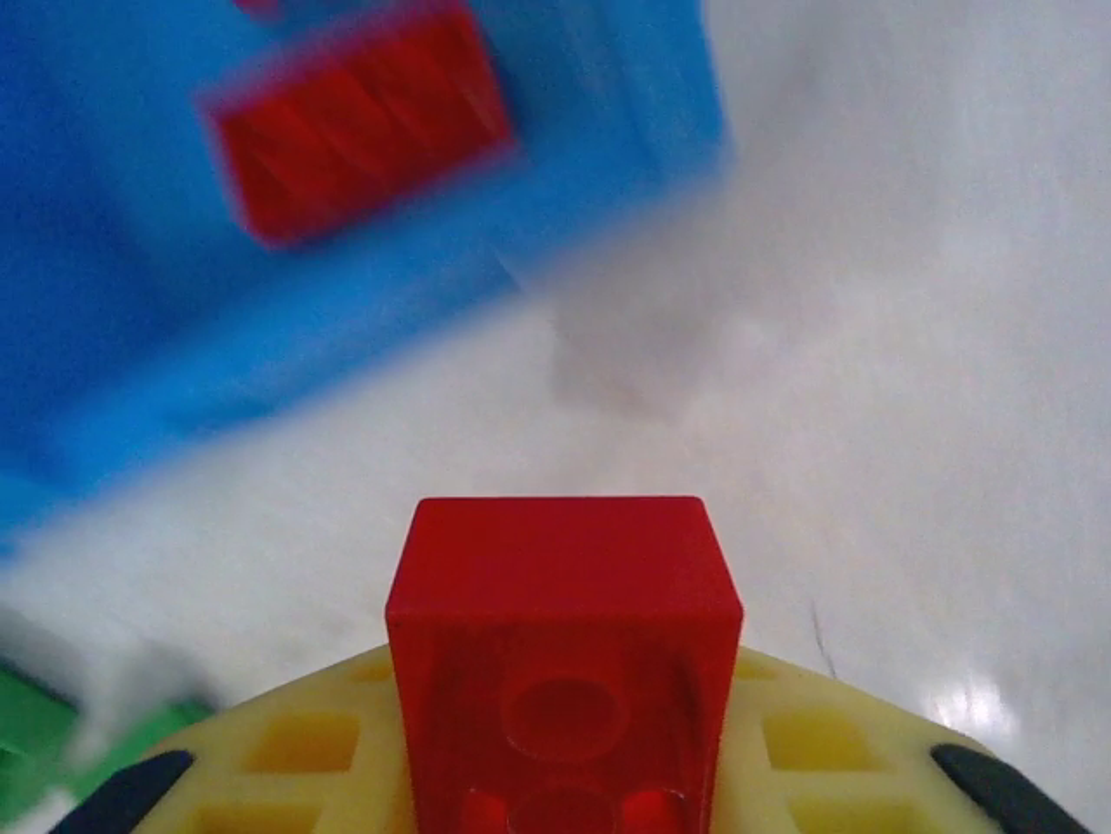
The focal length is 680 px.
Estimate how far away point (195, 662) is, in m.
0.198
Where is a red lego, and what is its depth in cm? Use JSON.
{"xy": [565, 629], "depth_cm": 5.6}
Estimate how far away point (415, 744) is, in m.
0.059
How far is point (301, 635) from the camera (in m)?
0.191
